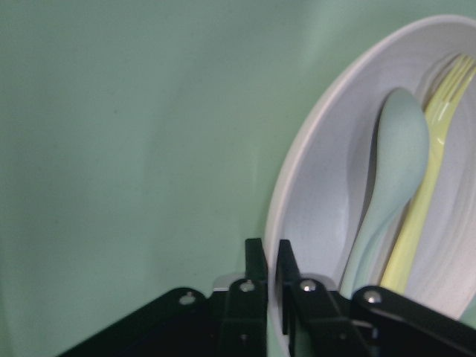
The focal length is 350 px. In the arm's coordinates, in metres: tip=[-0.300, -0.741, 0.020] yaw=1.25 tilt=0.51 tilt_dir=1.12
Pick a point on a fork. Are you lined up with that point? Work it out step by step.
Fork: at (440, 109)
Where the gripper would land: (252, 248)
Error right in the image ~ 0.114 m
Error up in the image ~ 0.063 m
Image right, in the arm's axes = (cos(yaw), sin(yaw)) = (cos(1.25), sin(1.25)) = (0.315, 0.949)
Image up, in the arm's axes = (-sin(yaw), cos(yaw)) = (-0.949, 0.315)
Move = error right * image right + error up * image up = 0.114 * (0.315, 0.949) + 0.063 * (-0.949, 0.315) = (-0.024, 0.128) m
New position = tip + move = (-0.300, -0.741) + (-0.024, 0.128) = (-0.324, -0.613) m
Distance to move = sqrt((-0.024)**2 + 0.128**2) = 0.130 m
Lined up (within 0.02 m)? 0.130 >= 0.02, so no
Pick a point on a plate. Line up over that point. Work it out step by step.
Plate: at (320, 198)
Where the gripper would land: (252, 248)
Error right in the image ~ 0.034 m
Error up in the image ~ 0.023 m
Image right, in the arm's axes = (cos(yaw), sin(yaw)) = (cos(1.25), sin(1.25)) = (0.315, 0.949)
Image up, in the arm's axes = (-sin(yaw), cos(yaw)) = (-0.949, 0.315)
Move = error right * image right + error up * image up = 0.034 * (0.315, 0.949) + 0.023 * (-0.949, 0.315) = (-0.011, 0.040) m
New position = tip + move = (-0.300, -0.741) + (-0.011, 0.040) = (-0.311, -0.701) m
Distance to move = sqrt((-0.011)**2 + 0.040**2) = 0.041 m
Lined up before the move (within 0.02 m)? 0.041 >= 0.02, so no
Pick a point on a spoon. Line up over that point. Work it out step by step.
Spoon: at (402, 134)
Where the gripper would land: (252, 248)
Error right in the image ~ 0.076 m
Error up in the image ~ 0.053 m
Image right, in the arm's axes = (cos(yaw), sin(yaw)) = (cos(1.25), sin(1.25)) = (0.315, 0.949)
Image up, in the arm's axes = (-sin(yaw), cos(yaw)) = (-0.949, 0.315)
Move = error right * image right + error up * image up = 0.076 * (0.315, 0.949) + 0.053 * (-0.949, 0.315) = (-0.026, 0.089) m
New position = tip + move = (-0.300, -0.741) + (-0.026, 0.089) = (-0.326, -0.652) m
Distance to move = sqrt((-0.026)**2 + 0.089**2) = 0.093 m
Lined up before the move (within 0.02 m)? 0.093 >= 0.02, so no
